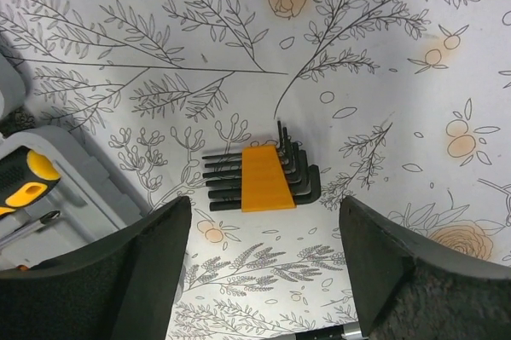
Q: distance from fingertips to the tape measure (inches)? Roughly is fine. Say it as you would aloud.
A: Five inches.
